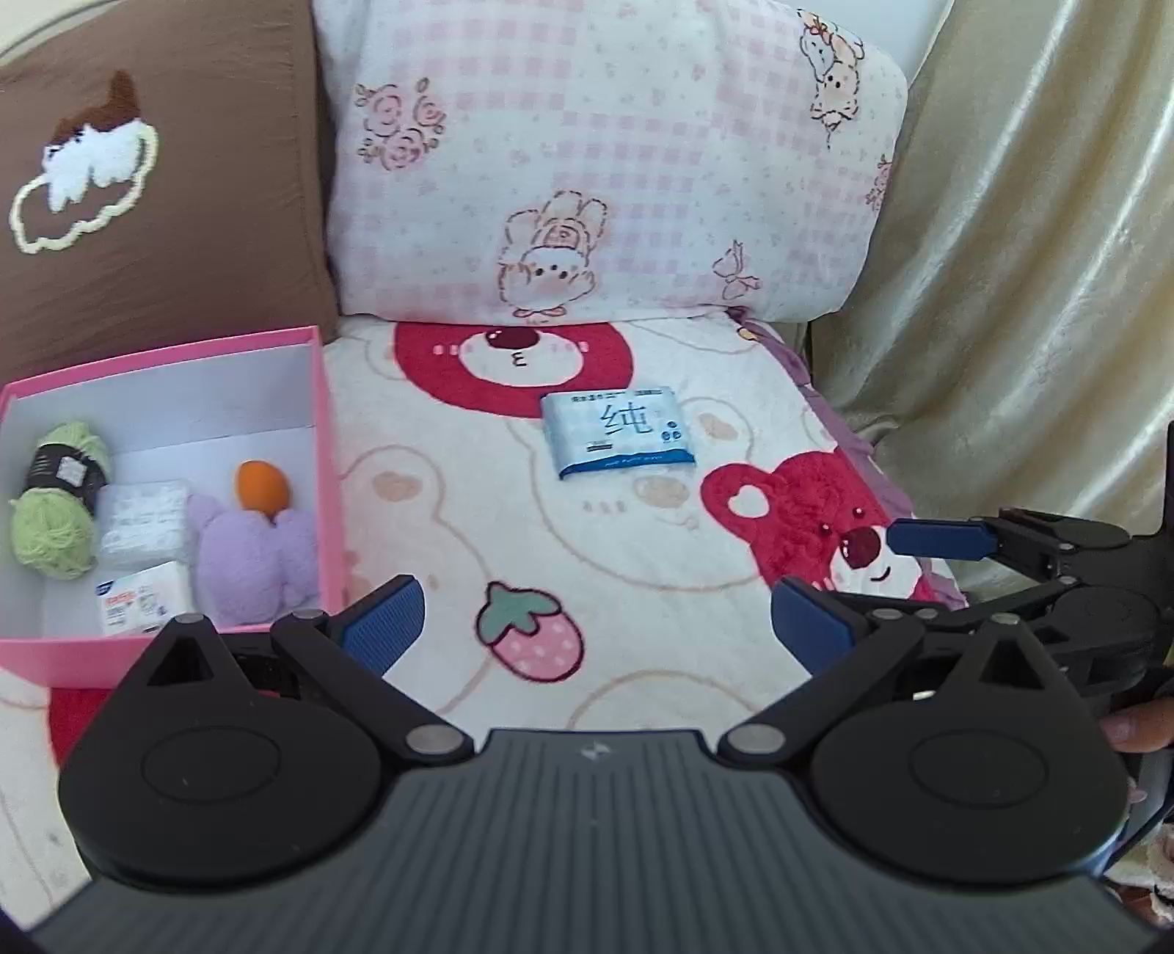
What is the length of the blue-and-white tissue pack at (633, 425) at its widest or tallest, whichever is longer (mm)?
Roughly 117 millimetres.
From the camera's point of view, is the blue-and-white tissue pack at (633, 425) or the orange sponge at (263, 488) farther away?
It would be the blue-and-white tissue pack.
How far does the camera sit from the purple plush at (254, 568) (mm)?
The camera is 296 millimetres from the purple plush at (254, 568).
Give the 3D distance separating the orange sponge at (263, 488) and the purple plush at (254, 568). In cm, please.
It comes to 6.2 centimetres.
